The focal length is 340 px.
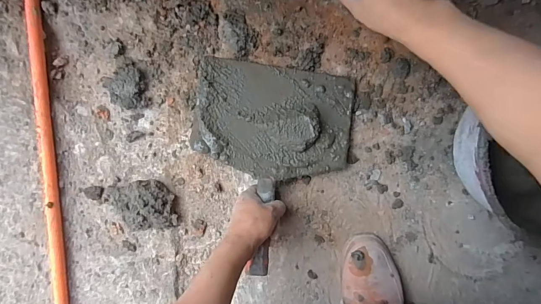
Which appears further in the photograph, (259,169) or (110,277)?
(110,277)

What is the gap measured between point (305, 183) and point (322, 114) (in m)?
0.12

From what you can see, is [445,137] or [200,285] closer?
[200,285]

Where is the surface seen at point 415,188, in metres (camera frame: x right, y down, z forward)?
(0.246, 0.062, 0.568)

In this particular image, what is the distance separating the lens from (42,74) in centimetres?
53.8

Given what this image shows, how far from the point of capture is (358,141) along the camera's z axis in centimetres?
56.1

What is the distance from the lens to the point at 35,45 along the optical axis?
20.86 inches

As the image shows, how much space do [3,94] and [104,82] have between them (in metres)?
0.16

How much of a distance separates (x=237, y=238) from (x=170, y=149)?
222 mm

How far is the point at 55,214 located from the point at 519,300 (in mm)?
812

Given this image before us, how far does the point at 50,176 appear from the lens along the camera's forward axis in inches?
21.60

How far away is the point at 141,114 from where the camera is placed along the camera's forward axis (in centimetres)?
56.9

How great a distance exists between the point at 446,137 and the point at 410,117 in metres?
0.07

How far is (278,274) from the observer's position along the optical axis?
0.57 m

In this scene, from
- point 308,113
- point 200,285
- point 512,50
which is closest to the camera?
point 512,50

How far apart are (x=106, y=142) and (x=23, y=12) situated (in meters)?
0.24

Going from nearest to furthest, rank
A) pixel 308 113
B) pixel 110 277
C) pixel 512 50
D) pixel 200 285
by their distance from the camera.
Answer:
pixel 512 50, pixel 200 285, pixel 308 113, pixel 110 277

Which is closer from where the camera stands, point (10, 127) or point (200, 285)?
point (200, 285)

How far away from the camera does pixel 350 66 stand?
553 mm

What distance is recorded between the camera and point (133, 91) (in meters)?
0.55

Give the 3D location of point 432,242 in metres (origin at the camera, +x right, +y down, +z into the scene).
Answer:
(0.277, 0.155, 0.574)

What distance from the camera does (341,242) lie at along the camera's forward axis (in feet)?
1.87

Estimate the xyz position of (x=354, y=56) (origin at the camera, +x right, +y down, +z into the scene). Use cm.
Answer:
(13.9, -15.7, 55.2)
